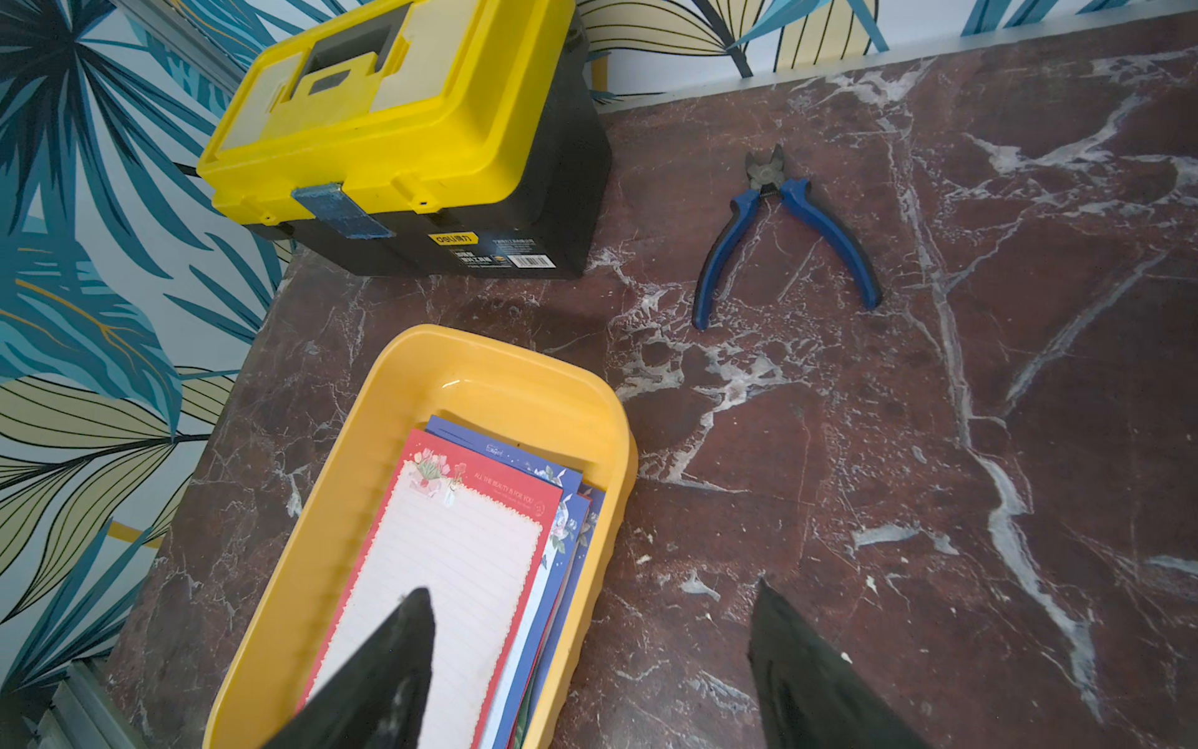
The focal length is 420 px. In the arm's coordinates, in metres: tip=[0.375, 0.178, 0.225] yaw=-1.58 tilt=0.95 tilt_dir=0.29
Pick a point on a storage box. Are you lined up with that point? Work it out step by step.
Storage box: pixel (409, 141)
Where the gripper would land if lowered straight down: (713, 589)
Error right in the picture: about -0.136 m
Error up in the picture: about 0.238 m
Picture right, in the arm's axes = (cos(yaw), sin(yaw)) = (cos(-1.58), sin(-1.58)) = (-0.009, -1.000)
Picture up, in the arm's axes = (-sin(yaw), cos(yaw)) = (1.000, -0.009)
Move = error right * picture right + error up * picture up = -0.136 * (-0.009, -1.000) + 0.238 * (1.000, -0.009) = (0.239, 0.134) m
Target = tip + move = (0.375, 0.178) + (0.239, 0.134) = (0.614, 0.312) m
Length of the move = sqrt(0.239^2 + 0.134^2) = 0.274 m
Lined up (within 0.02 m)? 0.274 >= 0.02, so no
